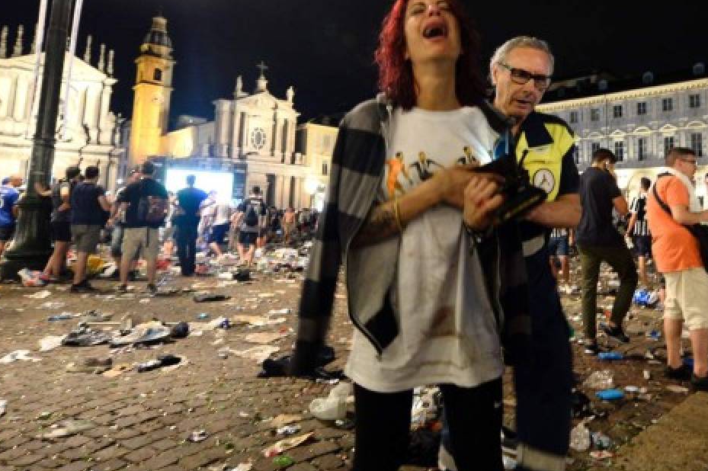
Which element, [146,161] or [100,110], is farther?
[100,110]

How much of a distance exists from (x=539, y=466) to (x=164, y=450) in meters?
2.24

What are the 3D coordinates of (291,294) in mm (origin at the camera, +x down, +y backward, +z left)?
(1179, -8949, 1236)

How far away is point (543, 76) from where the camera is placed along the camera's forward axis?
1952 millimetres

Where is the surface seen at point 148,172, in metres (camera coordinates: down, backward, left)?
(-1.19, -8.69, 3.89)

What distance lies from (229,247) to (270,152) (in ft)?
118

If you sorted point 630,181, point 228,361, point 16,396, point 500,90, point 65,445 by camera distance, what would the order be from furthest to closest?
point 630,181 > point 228,361 > point 16,396 > point 65,445 > point 500,90

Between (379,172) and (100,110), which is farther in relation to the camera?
(100,110)

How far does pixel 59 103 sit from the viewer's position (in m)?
9.79

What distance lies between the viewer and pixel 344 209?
141 cm

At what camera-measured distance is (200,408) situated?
3481mm

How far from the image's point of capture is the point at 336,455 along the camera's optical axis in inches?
108

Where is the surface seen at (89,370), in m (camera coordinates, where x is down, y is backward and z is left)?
(1.31, -4.37, 2.55)

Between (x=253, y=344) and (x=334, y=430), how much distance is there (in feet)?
8.44

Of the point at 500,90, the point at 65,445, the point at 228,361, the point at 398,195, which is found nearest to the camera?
the point at 398,195

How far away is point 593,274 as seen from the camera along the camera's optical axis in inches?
196

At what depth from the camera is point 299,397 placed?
3.72 metres

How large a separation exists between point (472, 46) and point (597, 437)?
104 inches

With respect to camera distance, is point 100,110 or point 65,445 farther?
point 100,110

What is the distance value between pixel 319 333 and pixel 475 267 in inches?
21.4

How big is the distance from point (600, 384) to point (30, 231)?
1036 cm

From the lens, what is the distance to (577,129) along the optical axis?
1861 inches

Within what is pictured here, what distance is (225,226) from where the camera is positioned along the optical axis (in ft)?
53.4
